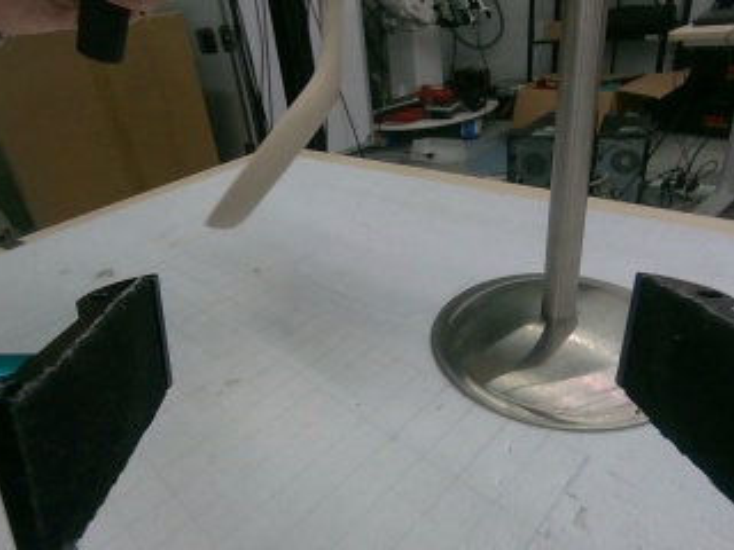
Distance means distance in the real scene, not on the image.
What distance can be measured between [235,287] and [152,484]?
0.635 ft

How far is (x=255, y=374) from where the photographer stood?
1.013 feet

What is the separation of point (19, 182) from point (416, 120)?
2.062m

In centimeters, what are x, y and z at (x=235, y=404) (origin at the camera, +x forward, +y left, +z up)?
(28.7, 7.7, -7.6)

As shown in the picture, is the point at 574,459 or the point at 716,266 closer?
the point at 574,459

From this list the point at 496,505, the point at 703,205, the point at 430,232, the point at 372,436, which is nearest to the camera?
the point at 496,505

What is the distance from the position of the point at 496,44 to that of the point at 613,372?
3.525 m

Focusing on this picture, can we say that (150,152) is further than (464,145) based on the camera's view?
No

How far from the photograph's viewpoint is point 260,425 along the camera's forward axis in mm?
271

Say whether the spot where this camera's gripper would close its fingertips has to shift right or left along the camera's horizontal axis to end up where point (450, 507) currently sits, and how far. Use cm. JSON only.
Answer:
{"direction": "right", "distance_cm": 3.3}

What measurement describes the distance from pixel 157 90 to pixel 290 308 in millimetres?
1879

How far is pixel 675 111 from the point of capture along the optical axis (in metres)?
2.498

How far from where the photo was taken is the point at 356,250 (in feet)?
1.455

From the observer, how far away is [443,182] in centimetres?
56.6

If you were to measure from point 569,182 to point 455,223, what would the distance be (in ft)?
0.715

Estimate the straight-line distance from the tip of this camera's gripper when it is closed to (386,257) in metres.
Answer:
0.314

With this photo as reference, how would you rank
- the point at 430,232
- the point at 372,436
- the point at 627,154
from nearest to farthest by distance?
the point at 372,436 → the point at 430,232 → the point at 627,154

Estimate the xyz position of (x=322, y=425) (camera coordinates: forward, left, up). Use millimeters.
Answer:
(266, 24, -80)

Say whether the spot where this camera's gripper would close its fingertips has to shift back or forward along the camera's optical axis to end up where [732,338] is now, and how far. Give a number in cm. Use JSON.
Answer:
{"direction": "back", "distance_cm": 4.3}

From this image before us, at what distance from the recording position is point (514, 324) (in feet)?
1.048

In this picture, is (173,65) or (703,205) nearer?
(703,205)

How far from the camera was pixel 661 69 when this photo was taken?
2.701 metres

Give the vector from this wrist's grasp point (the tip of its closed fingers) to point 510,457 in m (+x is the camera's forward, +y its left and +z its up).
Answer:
(0.124, -0.064, -0.079)

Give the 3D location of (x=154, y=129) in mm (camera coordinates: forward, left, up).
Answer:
(1953, 854, 586)

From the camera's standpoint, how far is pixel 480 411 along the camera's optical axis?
264 mm

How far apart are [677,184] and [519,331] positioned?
6.608 feet

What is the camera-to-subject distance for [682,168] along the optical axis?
214.4 centimetres
